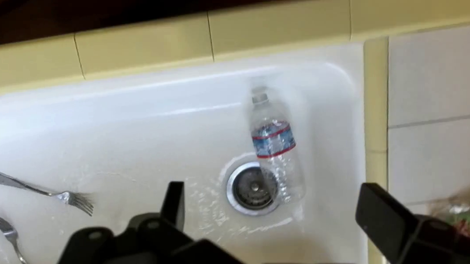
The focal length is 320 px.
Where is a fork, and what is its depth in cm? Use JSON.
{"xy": [74, 199], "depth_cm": 62.8}
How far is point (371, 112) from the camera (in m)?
0.416
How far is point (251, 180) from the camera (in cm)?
60.7
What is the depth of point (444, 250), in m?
0.095
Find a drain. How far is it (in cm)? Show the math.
Position in the image: (250, 192)
Edge pixels: (226, 190), (276, 187)
Apparent size = sqrt((276 - 226)^2 + (190 - 187)^2) = 50 px
True size ≈ 9.3 cm
Distance = focal length * true size / apparent size = 320 * 9.3 / 50 = 59.5 cm
